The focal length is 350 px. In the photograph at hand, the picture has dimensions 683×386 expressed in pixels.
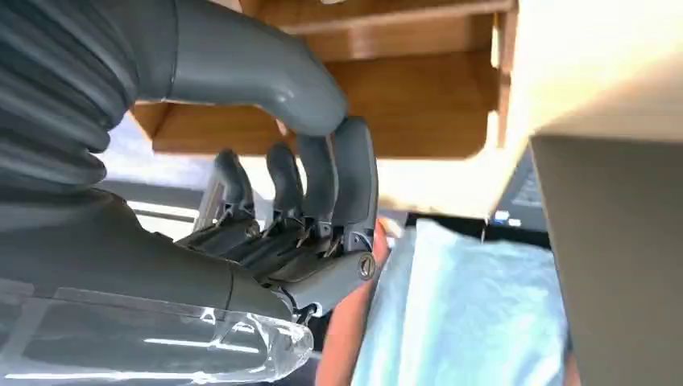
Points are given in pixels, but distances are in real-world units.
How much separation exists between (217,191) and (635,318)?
152.8 centimetres

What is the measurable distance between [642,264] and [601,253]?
2.1 cm

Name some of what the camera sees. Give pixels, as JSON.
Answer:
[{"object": "box", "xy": [403, 112]}]

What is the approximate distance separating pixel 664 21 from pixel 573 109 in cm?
9.1

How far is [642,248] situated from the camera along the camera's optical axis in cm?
22.1

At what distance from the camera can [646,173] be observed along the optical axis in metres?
0.28

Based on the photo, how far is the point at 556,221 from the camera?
247 mm

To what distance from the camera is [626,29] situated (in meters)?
0.22

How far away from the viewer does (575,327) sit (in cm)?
18.5

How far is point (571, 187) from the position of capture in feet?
0.90

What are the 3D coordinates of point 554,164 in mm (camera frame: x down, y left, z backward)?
(-27, -183, -299)

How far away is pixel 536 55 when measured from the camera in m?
0.25

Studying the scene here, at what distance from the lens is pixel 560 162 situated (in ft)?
0.98

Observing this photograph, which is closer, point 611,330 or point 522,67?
point 611,330

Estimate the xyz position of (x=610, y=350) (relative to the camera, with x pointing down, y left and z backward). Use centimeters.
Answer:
(7.8, -13.5, -17.3)

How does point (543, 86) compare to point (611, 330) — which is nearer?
point (611, 330)

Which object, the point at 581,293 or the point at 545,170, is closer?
the point at 581,293

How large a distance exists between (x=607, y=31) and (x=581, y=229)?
0.13 m
